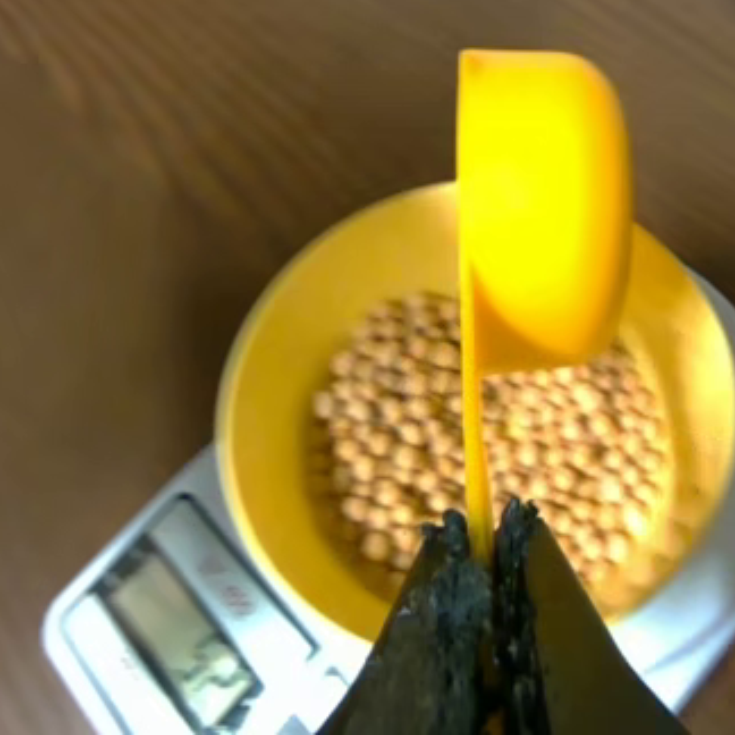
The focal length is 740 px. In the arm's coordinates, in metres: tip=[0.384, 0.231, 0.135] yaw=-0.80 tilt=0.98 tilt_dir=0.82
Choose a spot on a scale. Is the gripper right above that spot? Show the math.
Scale: pixel (189, 654)
Going straight down, the gripper lands at: (506, 694)
Offset right in the image ≈ -0.091 m
Offset up in the image ≈ 0.009 m
Image right, in the arm's axes = (cos(yaw), sin(yaw)) = (cos(-0.80), sin(-0.80)) = (0.697, -0.717)
Image up, in the arm's axes = (-sin(yaw), cos(yaw)) = (0.717, 0.697)
Move = offset right × image right + offset up × image up = -0.091 × (0.697, -0.717) + 0.009 × (0.717, 0.697) = (-0.057, 0.072) m
Target = tip + move = (0.384, 0.231) + (-0.057, 0.072) = (0.327, 0.303) m
Length of the move = √((-0.057)² + 0.072²) = 0.092 m
Lined up (within 0.02 m)? 0.092 ≥ 0.02, so no
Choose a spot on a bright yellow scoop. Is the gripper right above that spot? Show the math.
Bright yellow scoop: pixel (543, 180)
Going straight down, the gripper lands at: (506, 694)
Offset right in the image ≈ 0.013 m
Offset up in the image ≈ 0.060 m
Image right, in the arm's axes = (cos(yaw), sin(yaw)) = (cos(-0.80), sin(-0.80)) = (0.697, -0.717)
Image up, in the arm's axes = (-sin(yaw), cos(yaw)) = (0.717, 0.697)
Move = offset right × image right + offset up × image up = 0.013 × (0.697, -0.717) + 0.060 × (0.717, 0.697) = (0.052, 0.032) m
Target = tip + move = (0.384, 0.231) + (0.052, 0.032) = (0.436, 0.263) m
Length of the move = √(0.052² + 0.032²) = 0.061 m
Lined up (within 0.02 m)? 0.061 ≥ 0.02, so no
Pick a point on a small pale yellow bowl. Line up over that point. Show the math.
Small pale yellow bowl: pixel (386, 257)
Going straight down, the gripper lands at: (506, 694)
Offset right in the image ≈ -0.027 m
Offset up in the image ≈ 0.101 m
Image right, in the arm's axes = (cos(yaw), sin(yaw)) = (cos(-0.80), sin(-0.80)) = (0.697, -0.717)
Image up, in the arm's axes = (-sin(yaw), cos(yaw)) = (0.717, 0.697)
Move = offset right × image right + offset up × image up = -0.027 × (0.697, -0.717) + 0.101 × (0.717, 0.697) = (0.054, 0.090) m
Target = tip + move = (0.384, 0.231) + (0.054, 0.090) = (0.438, 0.321) m
Length of the move = √(0.054² + 0.090²) = 0.105 m
Lined up before the move (within 0.02 m)? 0.105 ≥ 0.02, so no
